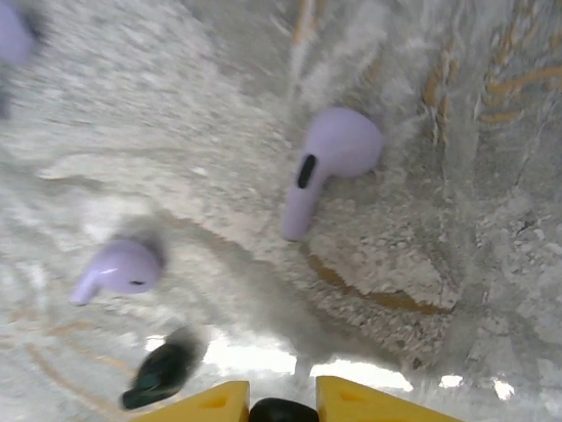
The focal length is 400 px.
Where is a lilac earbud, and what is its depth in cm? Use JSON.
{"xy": [126, 266], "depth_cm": 10.7}
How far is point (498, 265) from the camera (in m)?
0.09
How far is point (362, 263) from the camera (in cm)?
9.9
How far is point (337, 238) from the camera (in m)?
0.10
